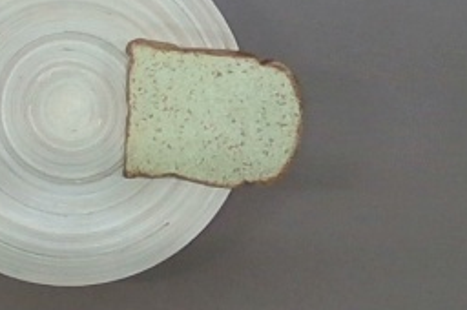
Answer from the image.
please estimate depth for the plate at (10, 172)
roughly 0.614 metres

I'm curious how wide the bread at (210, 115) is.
roughly 0.141 metres

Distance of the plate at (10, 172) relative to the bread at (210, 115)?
roughly 0.183 metres

